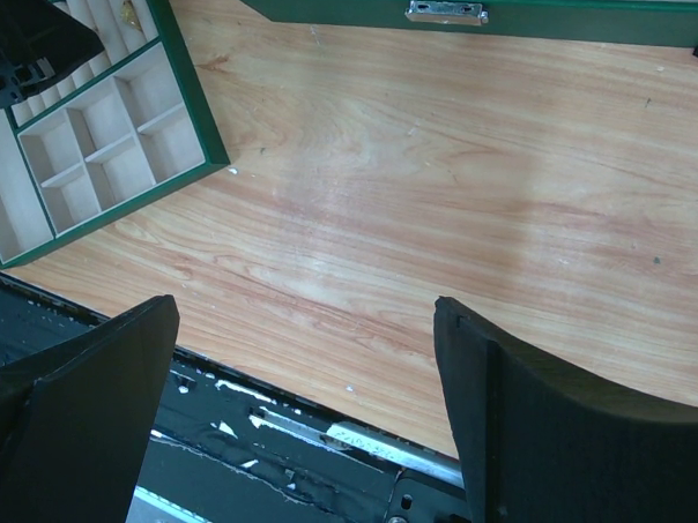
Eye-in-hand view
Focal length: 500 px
**Horizontally speaking, is the green box located at (626, 21) right of the tool tip? Yes or no?**
yes

**fingertips to the green box located at (626, 21), forward component along the tool axis only? Round it.**
13 centimeters

